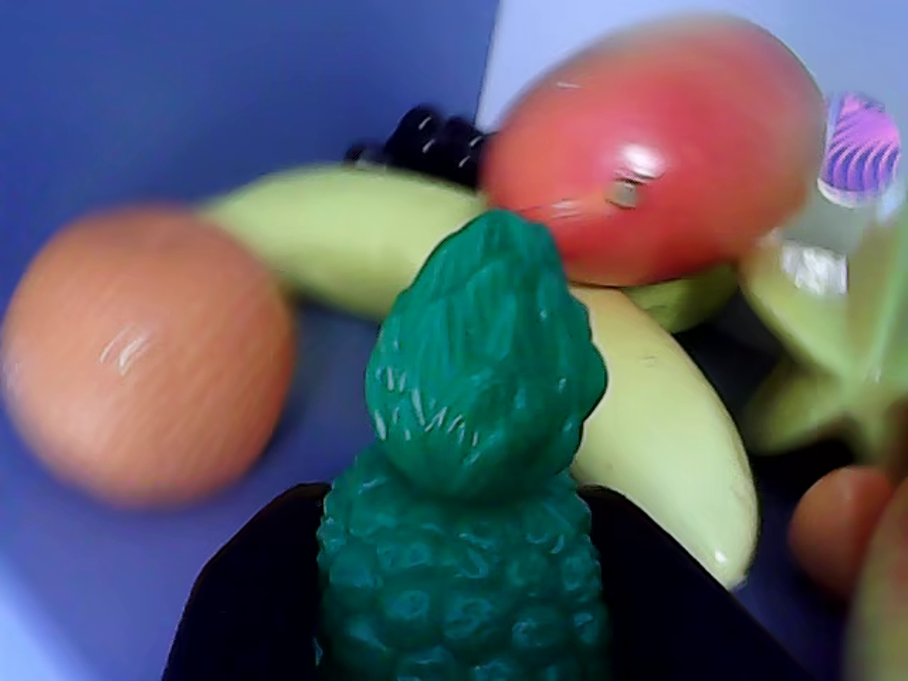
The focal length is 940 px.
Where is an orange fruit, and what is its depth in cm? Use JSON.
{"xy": [144, 348], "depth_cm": 14.2}
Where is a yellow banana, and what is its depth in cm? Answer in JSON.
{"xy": [667, 427], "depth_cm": 17.0}
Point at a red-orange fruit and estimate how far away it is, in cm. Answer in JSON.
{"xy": [653, 149], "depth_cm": 16.8}
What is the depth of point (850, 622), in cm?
14.0
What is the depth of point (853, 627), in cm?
13.9
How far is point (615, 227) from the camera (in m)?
0.175
